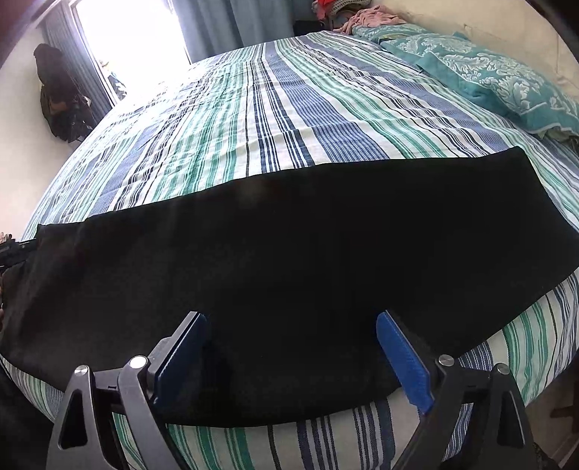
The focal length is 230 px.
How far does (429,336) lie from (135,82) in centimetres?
368.9

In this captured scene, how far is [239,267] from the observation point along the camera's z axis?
13.5 centimetres

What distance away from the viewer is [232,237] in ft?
0.488

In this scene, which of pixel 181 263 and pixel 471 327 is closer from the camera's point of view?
pixel 471 327

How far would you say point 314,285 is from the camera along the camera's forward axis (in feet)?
0.400

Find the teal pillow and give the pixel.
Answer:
(510,83)

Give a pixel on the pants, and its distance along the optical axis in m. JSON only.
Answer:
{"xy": [305, 237], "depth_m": 0.141}

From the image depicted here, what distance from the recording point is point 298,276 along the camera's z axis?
0.127 metres

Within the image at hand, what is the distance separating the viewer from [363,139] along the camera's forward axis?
0.699 feet

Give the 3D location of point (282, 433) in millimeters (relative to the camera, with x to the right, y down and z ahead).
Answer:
(-3, 93, 79)

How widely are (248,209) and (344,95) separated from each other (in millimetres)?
288

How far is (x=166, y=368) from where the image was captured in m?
0.062

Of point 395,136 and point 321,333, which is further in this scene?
point 395,136

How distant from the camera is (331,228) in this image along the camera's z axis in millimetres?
142

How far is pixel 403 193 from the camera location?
151 mm

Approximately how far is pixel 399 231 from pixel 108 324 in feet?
0.701

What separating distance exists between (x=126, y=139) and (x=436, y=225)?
60.9cm

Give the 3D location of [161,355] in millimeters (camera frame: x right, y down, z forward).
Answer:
(-48, 44, 67)

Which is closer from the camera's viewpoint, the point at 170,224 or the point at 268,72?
the point at 170,224
